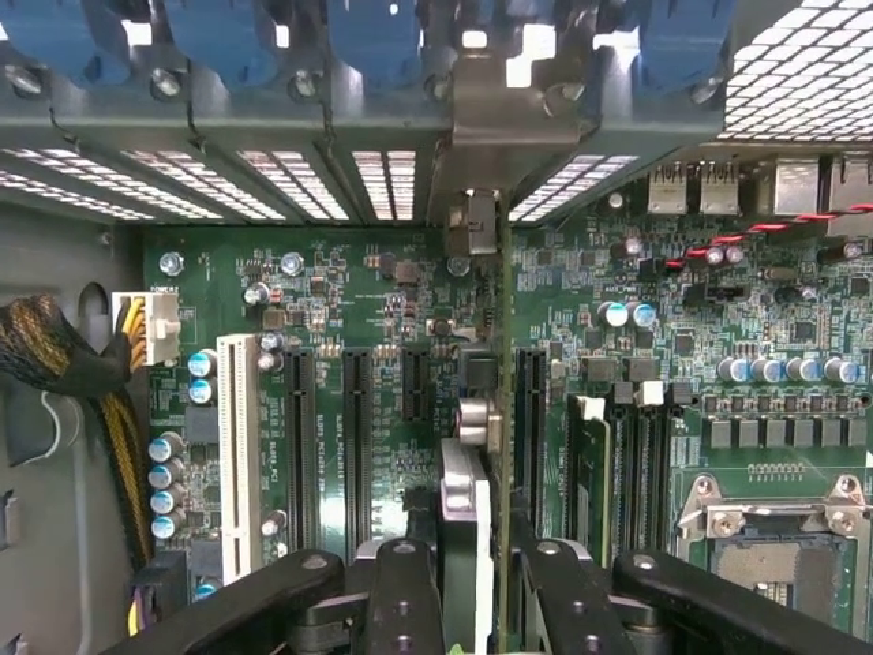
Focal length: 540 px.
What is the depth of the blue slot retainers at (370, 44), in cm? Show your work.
Real size ≈ 1.2 cm
Opposite edges: (332, 44), (419, 44)
Size in pixels = 419 - 332 = 87 px
Distance from the camera = focal length × real size / size in pixels = 540 × 1.2 / 87 = 7.4 cm
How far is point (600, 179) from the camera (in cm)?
11.7
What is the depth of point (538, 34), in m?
0.079
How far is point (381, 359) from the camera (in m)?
0.192
